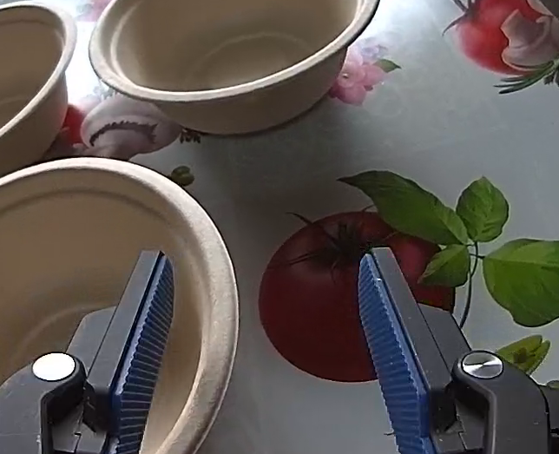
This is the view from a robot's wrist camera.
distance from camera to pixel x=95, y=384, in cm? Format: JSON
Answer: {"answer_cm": 8.0}
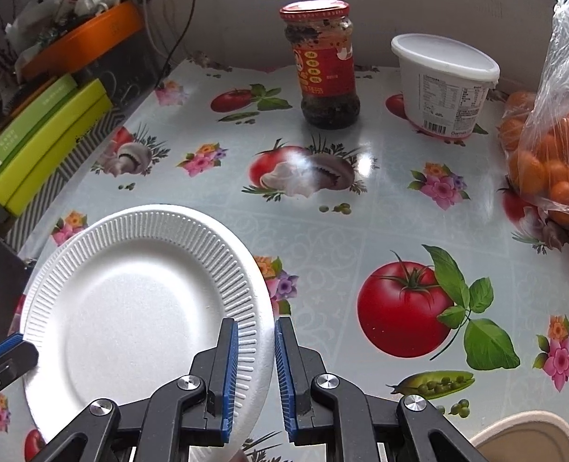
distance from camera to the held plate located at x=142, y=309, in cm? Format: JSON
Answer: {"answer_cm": 14.1}
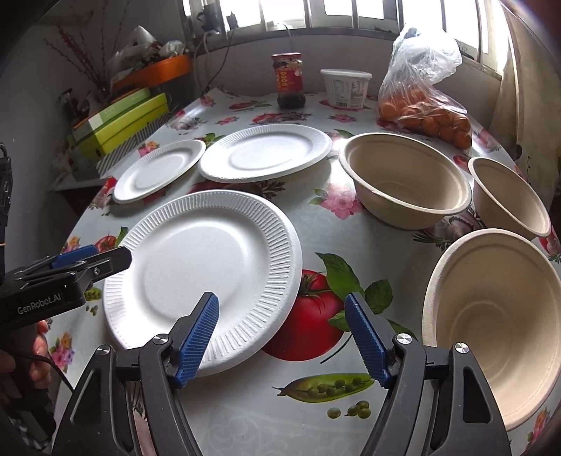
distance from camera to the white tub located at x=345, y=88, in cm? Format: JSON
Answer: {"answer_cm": 36.2}
